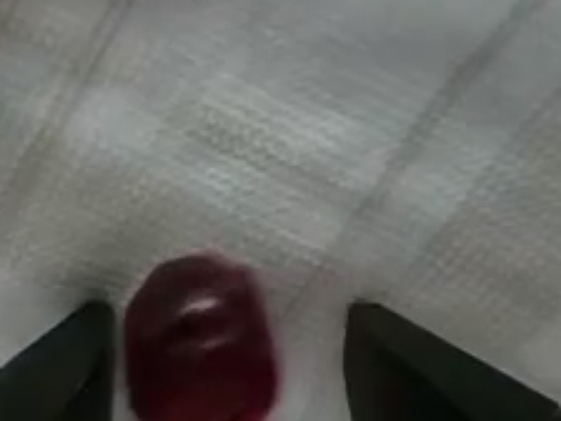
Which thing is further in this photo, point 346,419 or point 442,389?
point 346,419

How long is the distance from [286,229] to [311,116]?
14 millimetres

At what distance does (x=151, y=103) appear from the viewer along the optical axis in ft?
0.302

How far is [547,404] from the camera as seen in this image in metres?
0.080

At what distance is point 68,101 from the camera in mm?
90

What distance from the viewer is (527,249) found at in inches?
4.20

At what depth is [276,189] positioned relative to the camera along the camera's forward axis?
99 mm

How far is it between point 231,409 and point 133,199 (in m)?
0.028

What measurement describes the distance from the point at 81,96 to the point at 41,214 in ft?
0.050

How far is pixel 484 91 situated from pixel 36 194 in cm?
5.4

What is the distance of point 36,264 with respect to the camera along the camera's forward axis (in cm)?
9.6

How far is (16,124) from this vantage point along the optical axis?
0.089 m

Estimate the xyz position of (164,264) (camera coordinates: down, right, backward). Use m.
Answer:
(0.007, -0.014, -0.098)

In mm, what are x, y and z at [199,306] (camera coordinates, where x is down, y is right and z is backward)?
(11, -10, -94)

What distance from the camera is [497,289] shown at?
108mm

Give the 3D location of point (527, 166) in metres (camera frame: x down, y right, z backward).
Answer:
(-0.005, 0.029, -0.103)

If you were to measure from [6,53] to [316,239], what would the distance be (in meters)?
0.043

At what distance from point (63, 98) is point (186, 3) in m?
0.017

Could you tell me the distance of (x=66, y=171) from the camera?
0.093 meters
